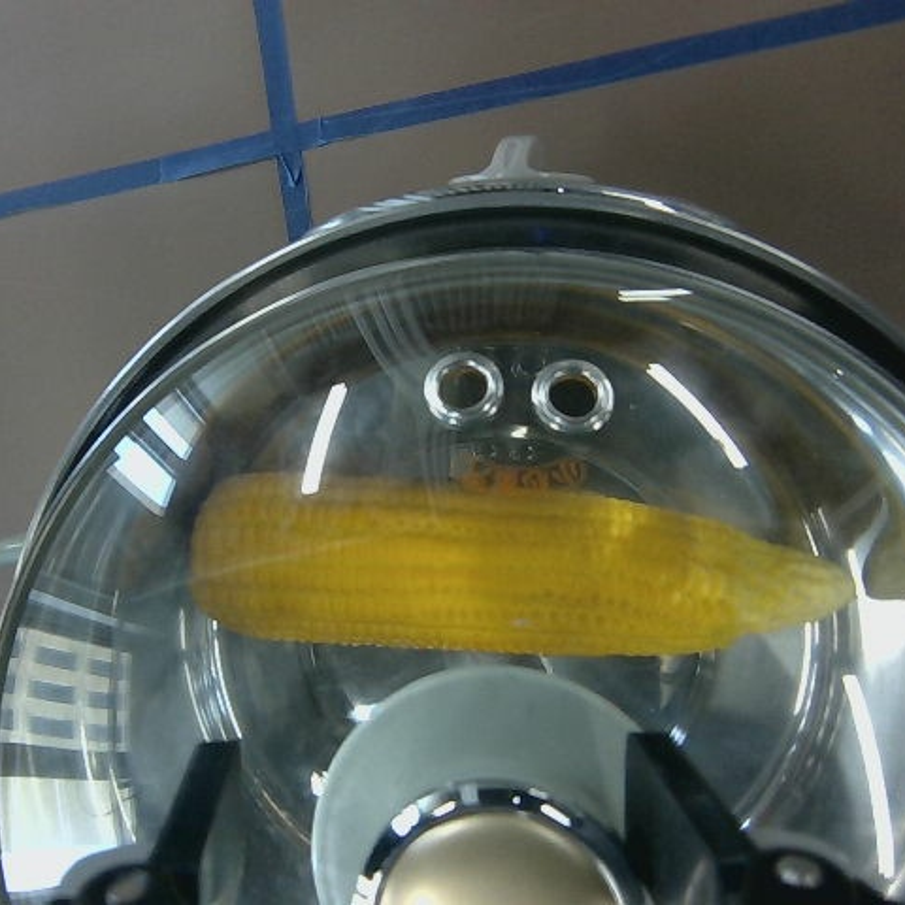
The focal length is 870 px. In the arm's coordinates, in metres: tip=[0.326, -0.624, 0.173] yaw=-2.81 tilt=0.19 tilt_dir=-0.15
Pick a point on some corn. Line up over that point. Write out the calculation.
Corn: pixel (511, 566)
Spot straight below the gripper: (428, 774)
Offset right in the picture ≈ 0.015 m
Offset up in the picture ≈ 0.029 m
Picture right, in the arm's axes = (cos(yaw), sin(yaw)) = (cos(-2.81), sin(-2.81)) = (-0.946, -0.326)
Picture up, in the arm's axes = (-sin(yaw), cos(yaw)) = (0.326, -0.946)
Move = offset right × picture right + offset up × picture up = 0.015 × (-0.946, -0.326) + 0.029 × (0.326, -0.946) = (-0.005, -0.032) m
New position = tip + move = (0.326, -0.624) + (-0.005, -0.032) = (0.321, -0.656) m
Length of the move = √((-0.005)² + (-0.032)²) = 0.032 m
Lined up to begin with (within 0.02 m)? 0.032 ≥ 0.02, so no
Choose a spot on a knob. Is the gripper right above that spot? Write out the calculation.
Knob: pixel (491, 866)
Spot straight below the gripper: (428, 774)
Offset right in the picture ≈ 0.012 m
Offset up in the picture ≈ -0.005 m
Picture right, in the arm's axes = (cos(yaw), sin(yaw)) = (cos(-2.81), sin(-2.81)) = (-0.946, -0.326)
Picture up, in the arm's axes = (-sin(yaw), cos(yaw)) = (0.326, -0.946)
Move = offset right × picture right + offset up × picture up = 0.012 × (-0.946, -0.326) + (-0.005) × (0.326, -0.946) = (-0.013, 0.001) m
New position = tip + move = (0.326, -0.624) + (-0.013, 0.001) = (0.313, -0.623) m
Length of the move = √((-0.013)² + 0.001²) = 0.013 m
Lined up (within 0.02 m)? 0.013 < 0.02, so yes
